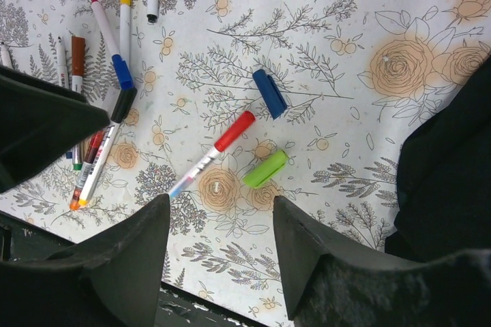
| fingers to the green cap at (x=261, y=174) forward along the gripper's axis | 7 centimeters |
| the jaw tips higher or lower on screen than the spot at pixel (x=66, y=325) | higher |
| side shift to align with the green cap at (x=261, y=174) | right by 3 centimeters |
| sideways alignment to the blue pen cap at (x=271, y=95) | right by 4 centimeters |
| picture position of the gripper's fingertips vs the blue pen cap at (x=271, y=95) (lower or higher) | lower |
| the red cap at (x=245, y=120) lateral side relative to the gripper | right |
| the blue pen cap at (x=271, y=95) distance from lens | 24 centimeters |
